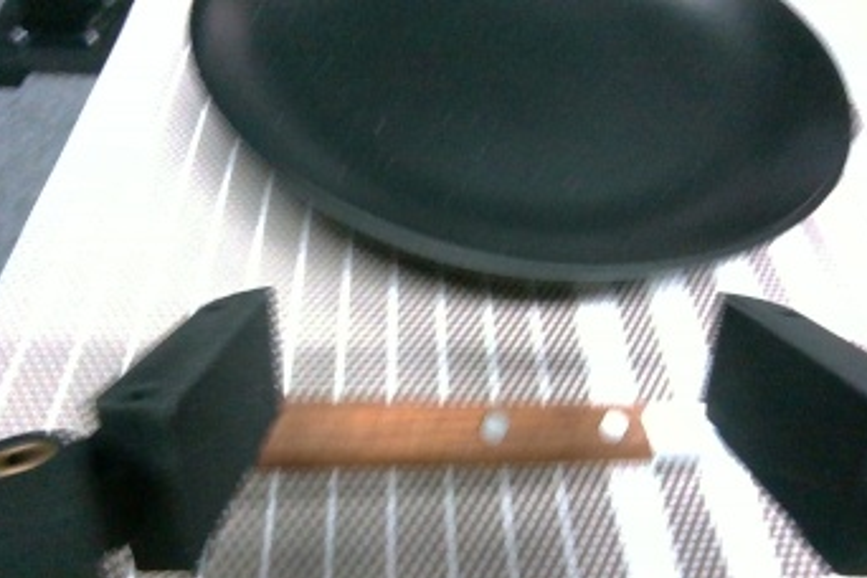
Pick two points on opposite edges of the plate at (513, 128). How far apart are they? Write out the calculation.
Real size: about 17.1 cm
Edges: (247, 140), (847, 140)
Apparent size = 847 - 247 = 600 px
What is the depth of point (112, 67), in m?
0.194
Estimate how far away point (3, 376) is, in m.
0.128
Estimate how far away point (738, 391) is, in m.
0.086
